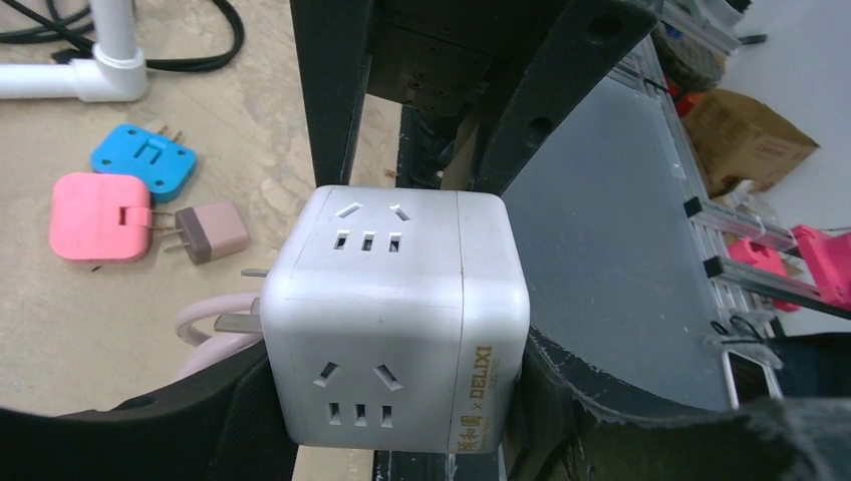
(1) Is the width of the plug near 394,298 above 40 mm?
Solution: Yes
